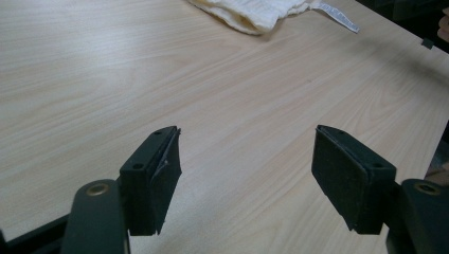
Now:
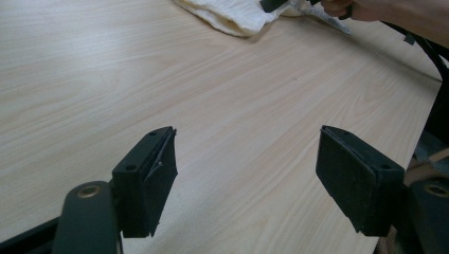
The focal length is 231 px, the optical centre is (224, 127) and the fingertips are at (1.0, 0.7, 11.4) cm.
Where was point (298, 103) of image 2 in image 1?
[313, 106]
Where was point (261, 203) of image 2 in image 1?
[275, 206]
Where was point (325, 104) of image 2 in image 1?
[340, 107]
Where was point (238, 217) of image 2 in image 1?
[252, 219]
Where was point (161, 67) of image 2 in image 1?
[177, 66]
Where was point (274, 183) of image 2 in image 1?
[289, 186]
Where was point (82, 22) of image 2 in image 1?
[100, 21]
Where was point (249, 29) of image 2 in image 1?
[263, 26]
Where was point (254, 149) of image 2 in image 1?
[268, 151]
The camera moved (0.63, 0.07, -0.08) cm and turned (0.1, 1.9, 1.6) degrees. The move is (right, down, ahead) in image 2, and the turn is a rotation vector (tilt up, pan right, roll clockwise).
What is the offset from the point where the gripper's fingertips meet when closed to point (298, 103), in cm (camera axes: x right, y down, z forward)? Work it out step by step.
In image 1: (313, 106)
Lens distortion: small
With the camera's turn undone = (313, 106) rotated by (-0.1, -1.9, -1.6) degrees = (304, 104)
Parallax in x = 304 − 298 = 6 px, too small to triangulate
Depth ≈ 25.6 cm
Right of the camera = (x − centre x) × depth ÷ focal length = (298 − 224) × 25.6 ÷ 231 = 8.2 cm
Down from the camera = (y − centre y) × depth ÷ focal length = (103 − 127) × 25.6 ÷ 231 = -2.7 cm
Offset = (right, down, depth) − fingertips = (8.2, -2.7, 25.6) − (1.0, 0.7, 11.4) = (7.2, -3.4, 14.2) cm
Between the fingers? no
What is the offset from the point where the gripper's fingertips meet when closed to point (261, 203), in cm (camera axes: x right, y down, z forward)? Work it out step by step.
In image 1: (275, 206)
Lens distortion: small
With the camera's turn undone = (275, 206) rotated by (-0.1, -1.9, -1.6) degrees = (269, 205)
Parallax in x = 269 − 261 = 8 px, too small to triangulate
Depth ≈ 17.2 cm
Right of the camera = (x − centre x) × depth ÷ focal length = (261 − 224) × 17.2 ÷ 231 = 2.8 cm
Down from the camera = (y − centre y) × depth ÷ focal length = (203 − 127) × 17.2 ÷ 231 = 5.7 cm
Offset = (right, down, depth) − fingertips = (2.8, 5.7, 17.2) − (1.0, 0.7, 11.4) = (1.8, 5.0, 5.8) cm
Between the fingers? no
